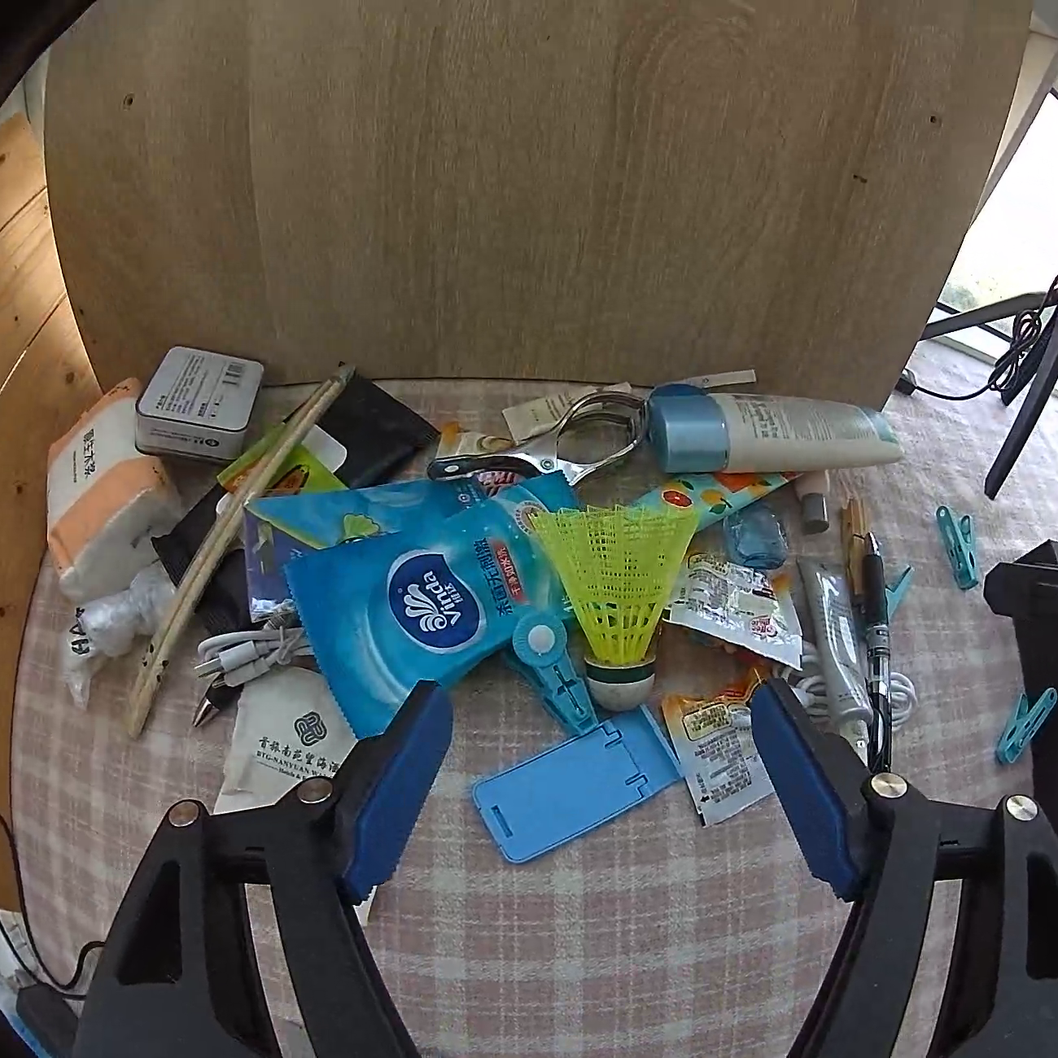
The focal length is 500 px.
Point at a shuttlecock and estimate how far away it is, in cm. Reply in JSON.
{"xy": [617, 599], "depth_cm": 17.8}
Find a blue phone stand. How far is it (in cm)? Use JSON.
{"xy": [572, 786], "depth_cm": 17.3}
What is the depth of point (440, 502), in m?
0.200
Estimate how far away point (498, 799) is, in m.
0.165
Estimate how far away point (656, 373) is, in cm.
26.4
